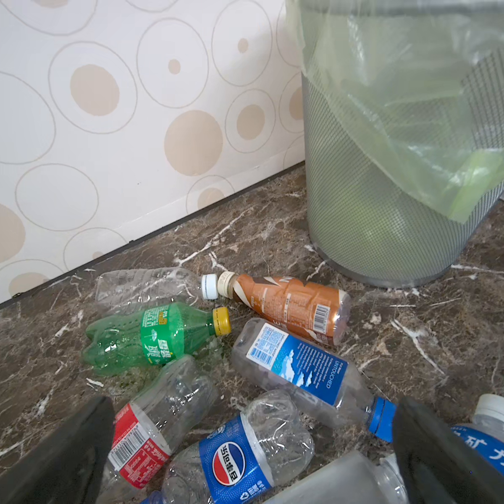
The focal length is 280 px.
Sweeping a vertical line from the image's left edge toward its right, would it reach the green bottle near (153, 339) before the blue-labelled Pepsi bottle near (246, 454)?
Answer:
yes
Going to the green bottle near (153, 339) after the blue-labelled Pepsi bottle near (246, 454), would the gripper head right or left?
Answer:
left
